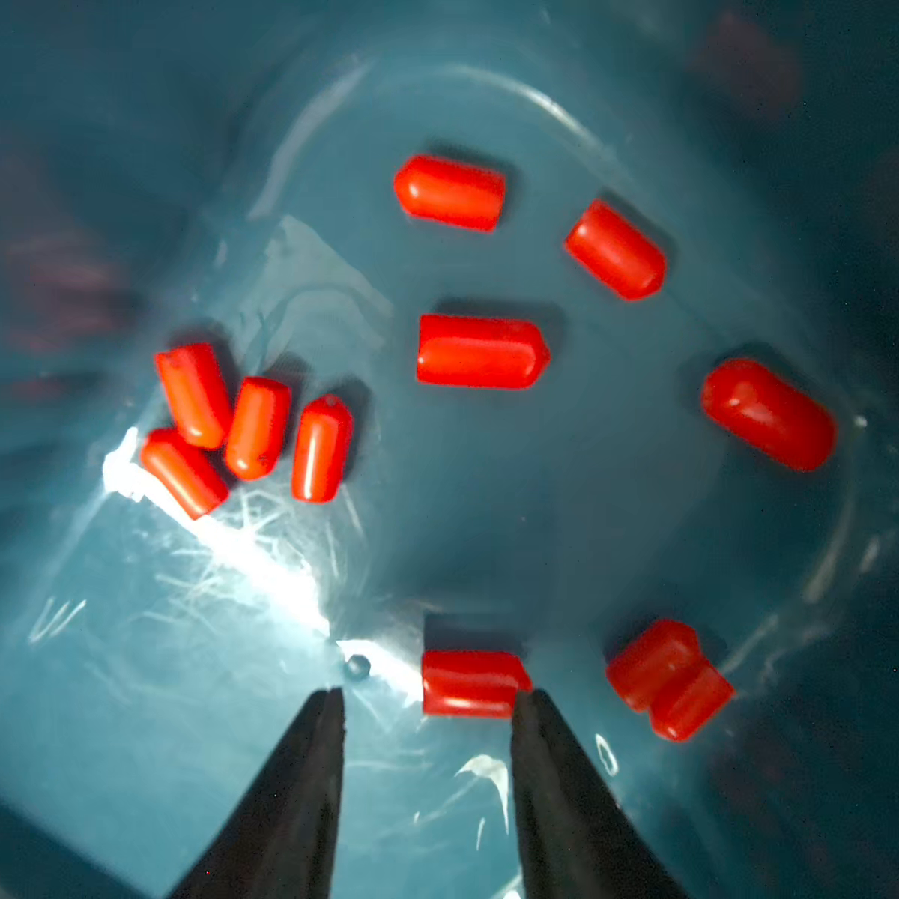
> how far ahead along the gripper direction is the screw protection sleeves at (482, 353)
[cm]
Around 2.5cm forward.
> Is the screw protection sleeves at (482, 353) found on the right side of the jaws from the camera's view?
yes
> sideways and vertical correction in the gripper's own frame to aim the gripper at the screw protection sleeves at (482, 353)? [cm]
It's 1.0cm right and 6.0cm up.
